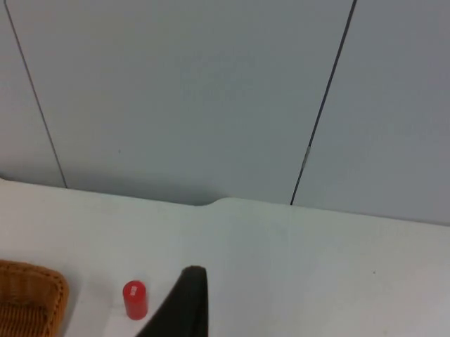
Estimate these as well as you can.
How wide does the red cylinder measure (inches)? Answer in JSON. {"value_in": 1.1}
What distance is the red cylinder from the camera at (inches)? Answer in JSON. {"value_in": 21.5}
